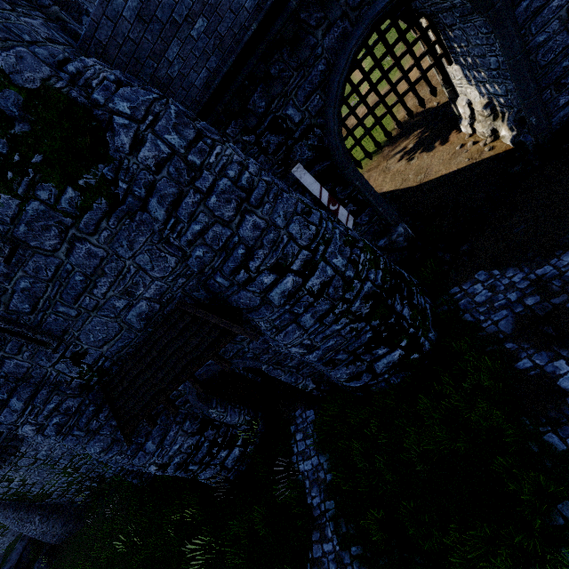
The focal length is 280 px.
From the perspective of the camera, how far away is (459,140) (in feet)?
41.2

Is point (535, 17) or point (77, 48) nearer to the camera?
point (77, 48)

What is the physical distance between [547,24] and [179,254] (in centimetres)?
1103

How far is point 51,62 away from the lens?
4797 mm

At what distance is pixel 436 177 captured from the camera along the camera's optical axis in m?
12.4

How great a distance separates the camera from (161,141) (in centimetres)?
505

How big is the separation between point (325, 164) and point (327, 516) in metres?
10.4

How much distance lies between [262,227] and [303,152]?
3823 mm

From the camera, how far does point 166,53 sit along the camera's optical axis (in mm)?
6391

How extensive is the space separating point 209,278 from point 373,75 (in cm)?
2894

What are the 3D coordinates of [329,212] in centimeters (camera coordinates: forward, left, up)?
(982, -155, 250)

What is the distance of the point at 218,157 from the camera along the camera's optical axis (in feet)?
18.4

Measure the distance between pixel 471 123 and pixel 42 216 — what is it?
15.0m

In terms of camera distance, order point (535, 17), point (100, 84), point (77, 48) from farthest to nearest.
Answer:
1. point (535, 17)
2. point (77, 48)
3. point (100, 84)

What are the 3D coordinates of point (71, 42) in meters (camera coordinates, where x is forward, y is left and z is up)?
(6.04, 4.52, 5.14)

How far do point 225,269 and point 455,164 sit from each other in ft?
37.1

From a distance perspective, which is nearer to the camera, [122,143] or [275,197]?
[122,143]

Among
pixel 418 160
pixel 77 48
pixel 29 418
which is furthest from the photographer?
pixel 418 160

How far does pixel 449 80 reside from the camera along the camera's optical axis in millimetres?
11141

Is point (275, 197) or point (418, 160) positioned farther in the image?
point (418, 160)

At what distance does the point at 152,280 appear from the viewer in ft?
22.1

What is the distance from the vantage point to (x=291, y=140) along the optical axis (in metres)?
8.28

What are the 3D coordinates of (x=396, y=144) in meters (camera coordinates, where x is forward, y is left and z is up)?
(16.08, -6.31, 7.91)
